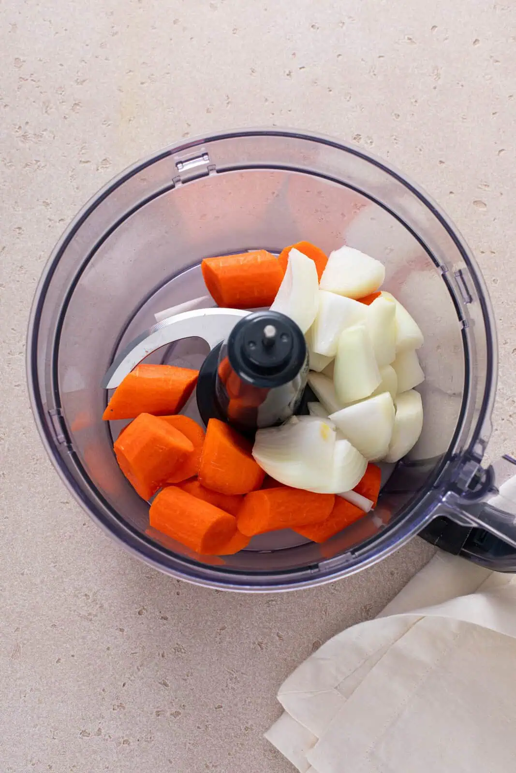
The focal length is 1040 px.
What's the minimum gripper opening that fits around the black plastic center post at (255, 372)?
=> I'd put it at 43 mm.
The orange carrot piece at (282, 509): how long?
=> Estimated 46 mm.
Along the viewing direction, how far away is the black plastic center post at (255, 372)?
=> The camera is 441 mm from the black plastic center post at (255, 372).
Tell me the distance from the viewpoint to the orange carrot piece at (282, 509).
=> Approximately 485 mm.
